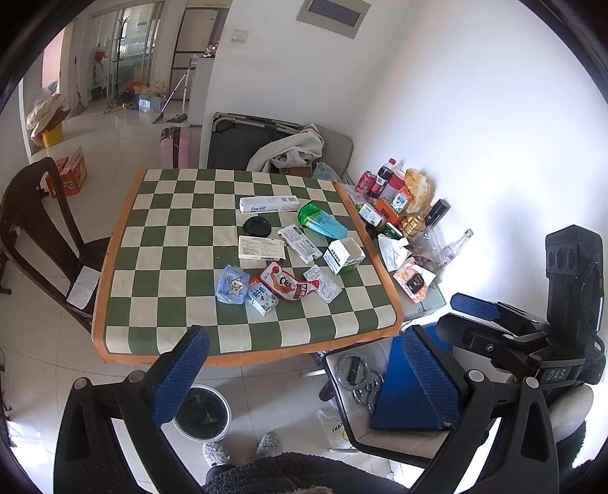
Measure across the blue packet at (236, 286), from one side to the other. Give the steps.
True span ≈ 7.3 cm
Opposite edges: (218, 281), (247, 289)
Span in the image = √((247 - 218)² + (289 - 281)²) = 30 px
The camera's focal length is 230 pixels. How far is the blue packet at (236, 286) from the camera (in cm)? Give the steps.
Distance from the camera = focal length · true span / span in the image = 230 · 7.3 / 30 = 56.0 cm
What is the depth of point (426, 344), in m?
0.091
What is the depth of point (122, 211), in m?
0.574
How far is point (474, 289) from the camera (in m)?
0.691
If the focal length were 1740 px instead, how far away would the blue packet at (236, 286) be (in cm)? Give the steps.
Distance from the camera = focal length · true span / span in the image = 1740 · 7.3 / 30 = 423.4 cm
